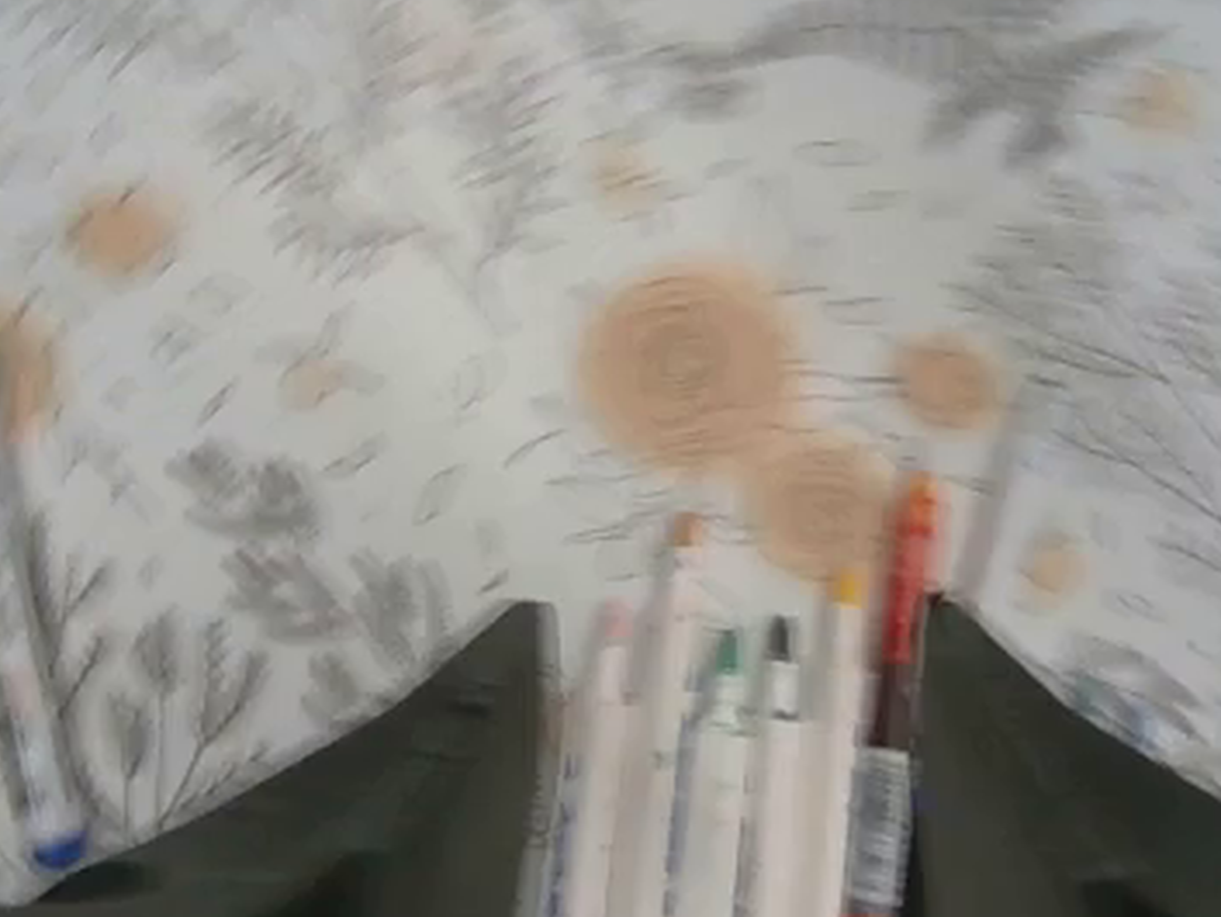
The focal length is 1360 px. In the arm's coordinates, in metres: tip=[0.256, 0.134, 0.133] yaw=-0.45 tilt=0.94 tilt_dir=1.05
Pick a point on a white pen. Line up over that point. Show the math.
White pen: at (769, 832)
Where the gripper would land: (682, 591)
Error right in the picture ~ 0.017 m
Error up in the picture ~ -0.047 m
Picture right, in the arm's axes = (cos(yaw), sin(yaw)) = (cos(-0.45), sin(-0.45)) = (0.900, -0.435)
Picture up, in the arm's axes = (-sin(yaw), cos(yaw)) = (0.435, 0.900)
Move = error right * picture right + error up * picture up = 0.017 * (0.900, -0.435) + (-0.047) * (0.435, 0.900) = (-0.005, -0.050) m
New position = tip + move = (0.256, 0.134) + (-0.005, -0.050) = (0.251, 0.084) m
Length of the move = sqrt((-0.005)**2 + (-0.050)**2) = 0.050 m
Lined up already (within 0.02 m)? 0.050 >= 0.02, so no
